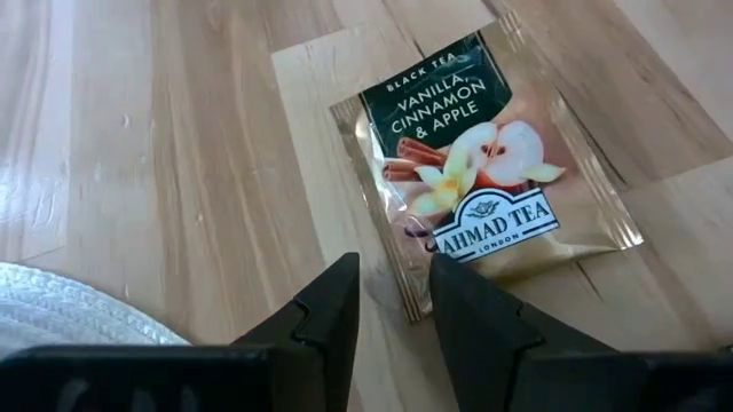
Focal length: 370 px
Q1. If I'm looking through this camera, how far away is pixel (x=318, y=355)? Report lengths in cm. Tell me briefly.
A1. The depth of pixel (x=318, y=355) is 5.4 cm.

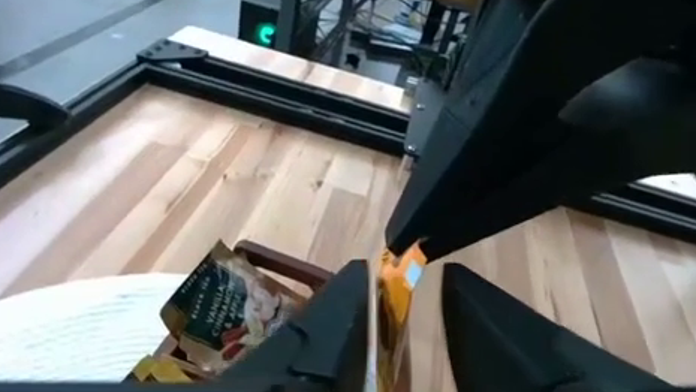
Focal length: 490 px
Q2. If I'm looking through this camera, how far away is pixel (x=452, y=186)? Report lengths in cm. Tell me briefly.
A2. The depth of pixel (x=452, y=186) is 10.7 cm.

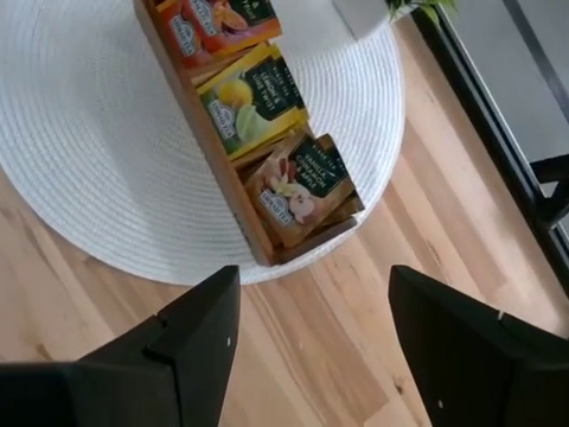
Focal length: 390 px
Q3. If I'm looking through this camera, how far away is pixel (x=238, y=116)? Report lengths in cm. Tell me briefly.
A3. The depth of pixel (x=238, y=116) is 30.1 cm.

